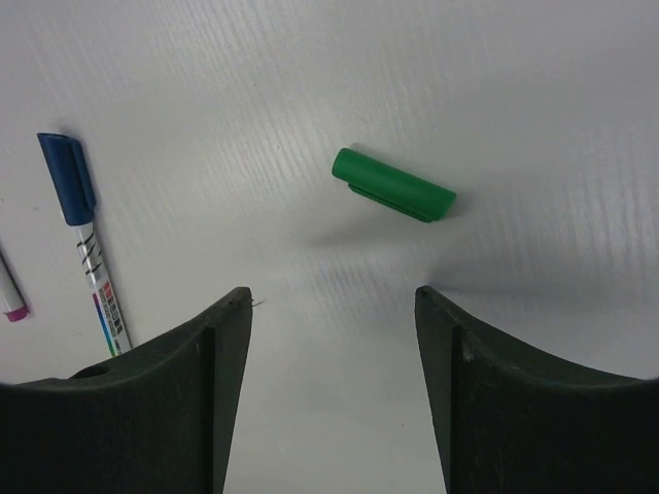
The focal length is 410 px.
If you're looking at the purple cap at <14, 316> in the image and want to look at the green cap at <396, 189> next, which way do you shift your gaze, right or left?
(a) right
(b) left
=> a
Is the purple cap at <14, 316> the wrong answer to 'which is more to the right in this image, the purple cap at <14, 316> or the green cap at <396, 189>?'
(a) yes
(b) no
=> a
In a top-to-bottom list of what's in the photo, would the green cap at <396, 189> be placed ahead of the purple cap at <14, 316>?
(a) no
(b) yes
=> b
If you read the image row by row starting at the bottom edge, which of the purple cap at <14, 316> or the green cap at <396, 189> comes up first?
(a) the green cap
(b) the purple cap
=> b
